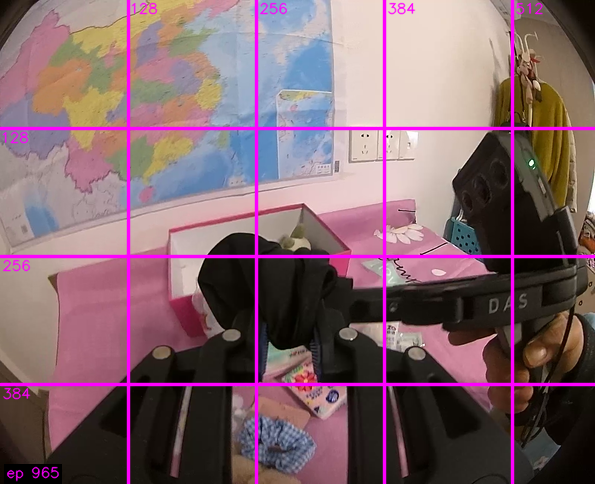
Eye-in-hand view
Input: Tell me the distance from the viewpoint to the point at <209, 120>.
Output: 36 cm
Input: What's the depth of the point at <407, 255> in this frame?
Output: 47 cm
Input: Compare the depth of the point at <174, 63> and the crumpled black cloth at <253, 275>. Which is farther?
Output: The point at <174, 63>
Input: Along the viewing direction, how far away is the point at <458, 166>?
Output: 70 cm
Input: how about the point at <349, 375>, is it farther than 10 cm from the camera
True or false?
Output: False
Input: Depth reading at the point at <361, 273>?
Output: 44 cm
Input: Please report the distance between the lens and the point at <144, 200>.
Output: 38 cm
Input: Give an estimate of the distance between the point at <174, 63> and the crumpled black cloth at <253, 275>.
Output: 41 cm
